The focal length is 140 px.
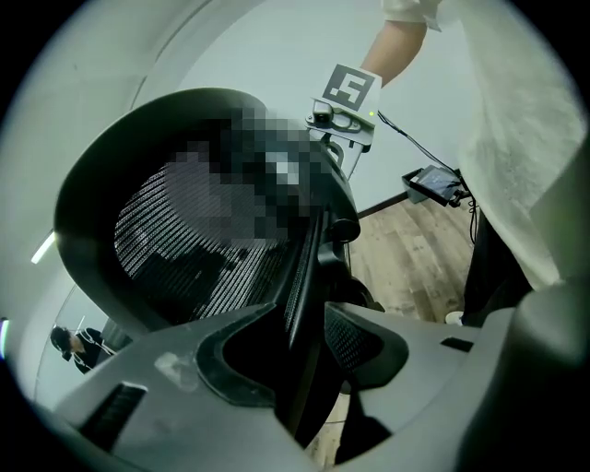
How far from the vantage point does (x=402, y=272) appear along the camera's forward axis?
0.82 m

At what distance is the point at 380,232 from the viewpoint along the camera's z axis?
1.19m

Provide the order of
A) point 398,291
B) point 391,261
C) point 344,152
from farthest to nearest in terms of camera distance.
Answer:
point 391,261, point 398,291, point 344,152

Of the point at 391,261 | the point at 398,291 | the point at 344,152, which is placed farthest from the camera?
the point at 391,261

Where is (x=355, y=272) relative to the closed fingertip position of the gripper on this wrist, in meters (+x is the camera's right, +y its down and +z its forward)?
(0.488, 0.254, 0.973)

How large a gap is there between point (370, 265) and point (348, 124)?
3.611 ft

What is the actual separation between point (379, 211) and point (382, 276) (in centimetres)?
77.1

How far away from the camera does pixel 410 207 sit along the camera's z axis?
3.672 ft

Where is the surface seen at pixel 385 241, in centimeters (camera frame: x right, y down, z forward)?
(78.0, 5.6, 108.1)

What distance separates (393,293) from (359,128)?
991mm

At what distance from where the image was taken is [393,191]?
1.24 meters

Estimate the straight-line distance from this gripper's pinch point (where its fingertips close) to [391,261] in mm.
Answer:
1110

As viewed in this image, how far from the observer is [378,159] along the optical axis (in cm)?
108.8

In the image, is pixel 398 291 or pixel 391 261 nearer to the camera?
pixel 398 291

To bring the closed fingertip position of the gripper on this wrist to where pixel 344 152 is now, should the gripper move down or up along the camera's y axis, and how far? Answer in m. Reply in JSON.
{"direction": "up", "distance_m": 0.180}

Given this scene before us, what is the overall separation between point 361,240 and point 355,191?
19.74 inches

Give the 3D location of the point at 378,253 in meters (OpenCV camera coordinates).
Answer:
(0.694, 0.148, 1.061)

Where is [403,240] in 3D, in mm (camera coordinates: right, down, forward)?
(884, 38, 977)

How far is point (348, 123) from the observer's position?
0.526 feet

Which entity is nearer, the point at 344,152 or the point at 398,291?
the point at 344,152

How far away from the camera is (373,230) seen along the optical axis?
1.26 metres

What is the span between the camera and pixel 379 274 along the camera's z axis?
934mm

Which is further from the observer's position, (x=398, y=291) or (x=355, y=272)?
(x=355, y=272)

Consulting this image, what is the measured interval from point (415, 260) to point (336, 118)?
108.7 cm

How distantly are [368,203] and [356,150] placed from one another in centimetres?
138.7

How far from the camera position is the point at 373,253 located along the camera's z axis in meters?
1.09
